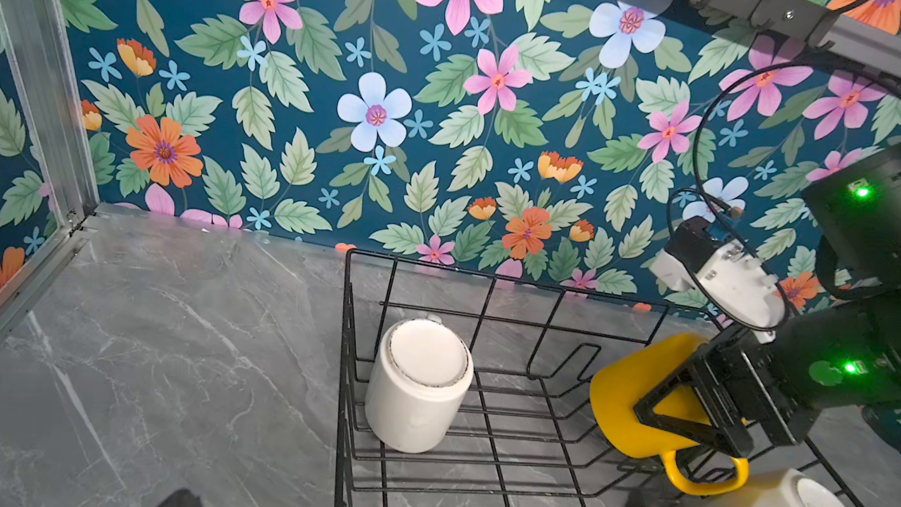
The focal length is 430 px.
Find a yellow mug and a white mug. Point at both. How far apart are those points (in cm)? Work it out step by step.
Yellow mug: pixel (635, 375), depth ~ 36.2 cm
White mug: pixel (423, 363), depth ~ 35.2 cm
Offset across the image ~ 18.2 cm
Depth offset = 36.2 - 35.2 = 1.0 cm
Straight-line distance = sqrt(offset across the image**2 + depth offset**2) = sqrt(18.2**2 + 1.0**2) = 18.2 cm
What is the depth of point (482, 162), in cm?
56.3
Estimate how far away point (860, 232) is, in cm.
23.6
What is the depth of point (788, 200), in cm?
61.8
